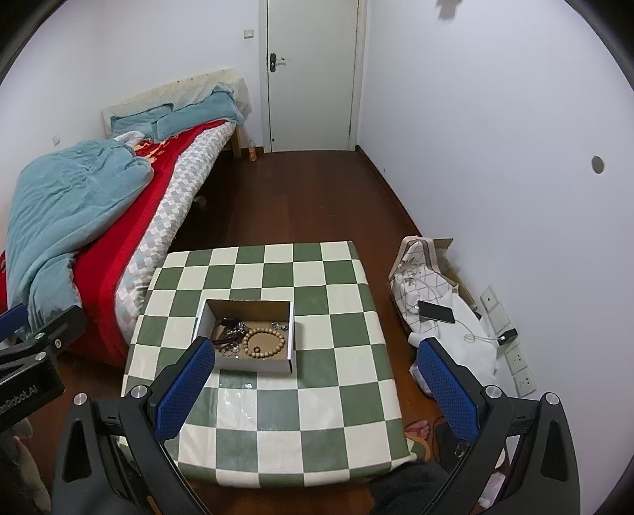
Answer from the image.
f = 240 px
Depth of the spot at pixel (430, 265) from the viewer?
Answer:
96.1 cm.
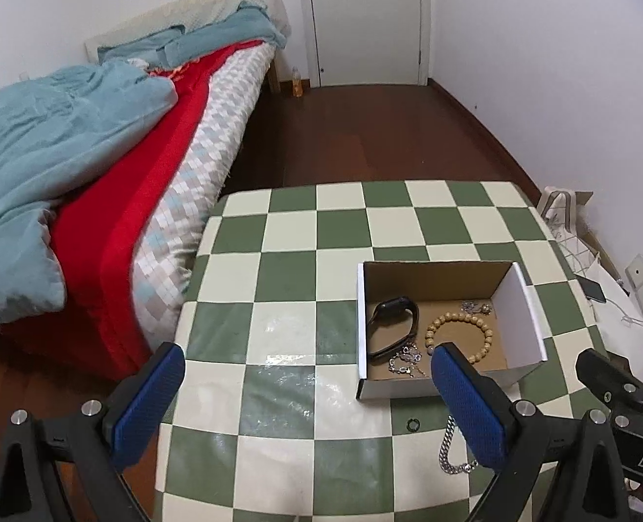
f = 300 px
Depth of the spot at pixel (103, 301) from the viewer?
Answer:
35.7 cm.
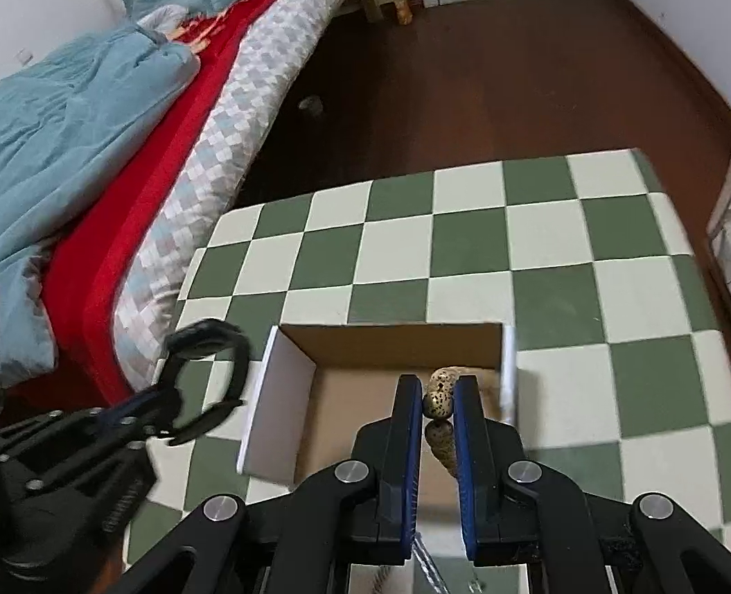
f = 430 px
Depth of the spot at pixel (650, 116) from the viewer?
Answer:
98.5 cm.
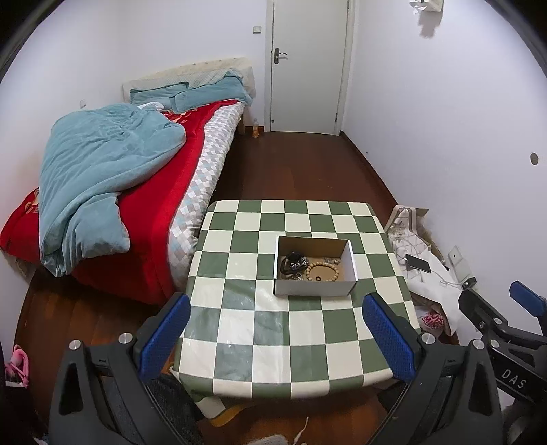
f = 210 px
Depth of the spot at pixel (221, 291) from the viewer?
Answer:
47.0 cm.
